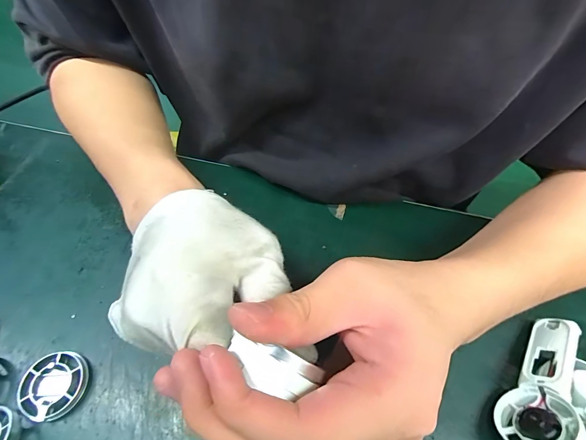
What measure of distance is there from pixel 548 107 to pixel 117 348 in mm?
306

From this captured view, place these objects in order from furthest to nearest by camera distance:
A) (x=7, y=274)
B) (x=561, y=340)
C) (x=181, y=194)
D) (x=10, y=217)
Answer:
(x=10, y=217) > (x=7, y=274) > (x=561, y=340) > (x=181, y=194)

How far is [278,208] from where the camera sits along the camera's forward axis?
289 mm

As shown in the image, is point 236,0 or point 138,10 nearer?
point 236,0

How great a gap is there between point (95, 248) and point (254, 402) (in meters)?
0.214

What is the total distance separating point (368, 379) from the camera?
0.114 metres

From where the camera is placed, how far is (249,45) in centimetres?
21.0

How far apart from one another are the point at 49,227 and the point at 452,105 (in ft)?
1.033

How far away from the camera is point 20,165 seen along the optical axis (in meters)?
0.301

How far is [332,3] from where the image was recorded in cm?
18.0

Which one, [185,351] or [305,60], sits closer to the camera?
[185,351]

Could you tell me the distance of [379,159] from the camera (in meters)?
0.250

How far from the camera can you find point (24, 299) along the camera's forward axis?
23.0 centimetres

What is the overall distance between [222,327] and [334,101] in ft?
0.563

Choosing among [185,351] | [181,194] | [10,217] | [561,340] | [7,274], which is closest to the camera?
[185,351]

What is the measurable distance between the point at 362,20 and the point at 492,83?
0.265ft

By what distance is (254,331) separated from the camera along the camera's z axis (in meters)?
0.113

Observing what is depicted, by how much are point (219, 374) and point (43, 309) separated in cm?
19.3

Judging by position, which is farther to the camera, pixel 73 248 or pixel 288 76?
pixel 73 248

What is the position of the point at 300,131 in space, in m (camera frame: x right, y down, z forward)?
(0.006, -0.070, 0.263)

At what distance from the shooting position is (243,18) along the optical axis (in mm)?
195

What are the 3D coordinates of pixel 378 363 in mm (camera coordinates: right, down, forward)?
(30, 50, 117)

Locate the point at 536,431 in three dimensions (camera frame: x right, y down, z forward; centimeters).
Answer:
(12.9, 11.3, 18.4)
